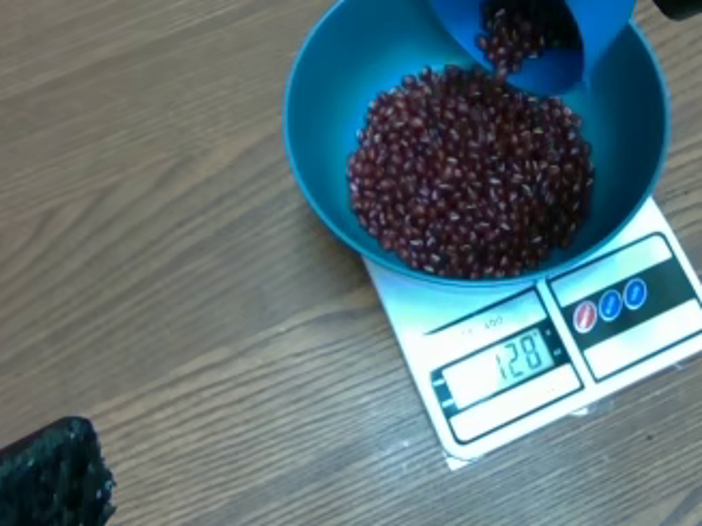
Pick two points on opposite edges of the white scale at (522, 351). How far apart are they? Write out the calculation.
Physical size ≈ 15.0 cm
Edges: (409, 366), (678, 248)
Size in pixels = sqrt((678 - 409)^2 + (366 - 248)^2) = 294 px
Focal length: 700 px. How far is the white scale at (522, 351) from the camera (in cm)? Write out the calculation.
Depth = focal length * physical size / size in pixels = 700 * 15.0 / 294 = 35.7 cm
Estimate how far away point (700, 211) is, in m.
0.392
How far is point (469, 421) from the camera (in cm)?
33.3
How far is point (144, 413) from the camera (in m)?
0.352
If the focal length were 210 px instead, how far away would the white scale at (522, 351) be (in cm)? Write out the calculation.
Depth = focal length * physical size / size in pixels = 210 * 15.0 / 294 = 10.7 cm
